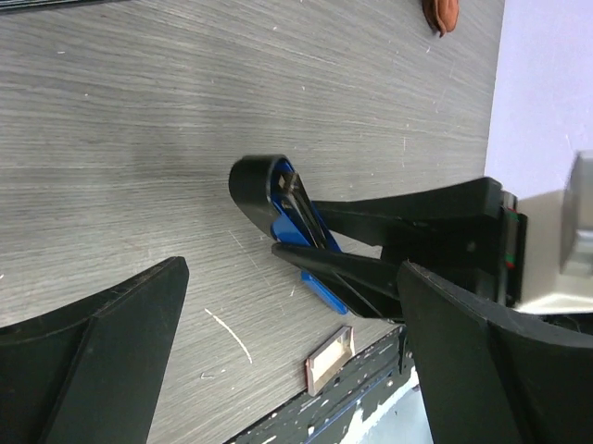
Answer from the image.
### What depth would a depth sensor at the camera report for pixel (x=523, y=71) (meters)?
Around 0.721 m.

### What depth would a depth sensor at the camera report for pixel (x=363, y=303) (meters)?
Around 0.239 m.

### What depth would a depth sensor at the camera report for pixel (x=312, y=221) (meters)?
Around 0.203 m.

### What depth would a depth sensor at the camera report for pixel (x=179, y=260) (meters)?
Around 0.141 m.

